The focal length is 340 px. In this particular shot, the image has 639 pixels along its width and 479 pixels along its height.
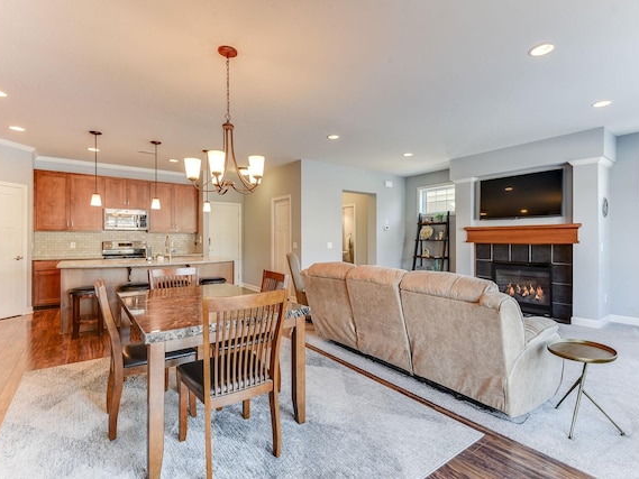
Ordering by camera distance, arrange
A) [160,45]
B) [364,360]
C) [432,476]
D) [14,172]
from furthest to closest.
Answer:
[14,172], [364,360], [160,45], [432,476]

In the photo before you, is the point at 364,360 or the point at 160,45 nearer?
the point at 160,45

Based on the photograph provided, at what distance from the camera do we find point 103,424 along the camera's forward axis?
226 cm

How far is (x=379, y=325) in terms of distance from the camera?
9.81ft

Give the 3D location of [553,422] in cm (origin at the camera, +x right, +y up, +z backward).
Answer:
(155, -121, -222)

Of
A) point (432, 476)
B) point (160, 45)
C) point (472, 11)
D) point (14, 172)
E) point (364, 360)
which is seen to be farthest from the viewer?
point (14, 172)

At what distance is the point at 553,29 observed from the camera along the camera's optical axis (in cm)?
230

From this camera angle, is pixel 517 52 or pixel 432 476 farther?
pixel 517 52

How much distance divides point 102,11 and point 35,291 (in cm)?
538

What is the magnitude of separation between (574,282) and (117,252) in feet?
25.4

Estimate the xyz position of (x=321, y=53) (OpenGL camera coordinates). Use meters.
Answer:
(0.02, 1.43, -2.62)

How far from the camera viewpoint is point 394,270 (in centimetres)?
281

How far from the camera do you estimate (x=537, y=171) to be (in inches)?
203

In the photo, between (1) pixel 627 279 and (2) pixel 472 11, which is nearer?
(2) pixel 472 11

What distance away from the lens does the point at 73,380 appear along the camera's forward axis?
2.95 metres

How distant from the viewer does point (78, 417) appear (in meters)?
2.35

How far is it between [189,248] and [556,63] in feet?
22.8

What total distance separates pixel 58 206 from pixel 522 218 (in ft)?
25.6

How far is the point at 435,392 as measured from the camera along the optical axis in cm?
266

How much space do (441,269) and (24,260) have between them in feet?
23.8

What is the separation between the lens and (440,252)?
7.13 m

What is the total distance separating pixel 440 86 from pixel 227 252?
6.17m

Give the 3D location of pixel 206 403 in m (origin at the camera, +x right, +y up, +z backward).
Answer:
(-0.56, -0.81, -1.70)
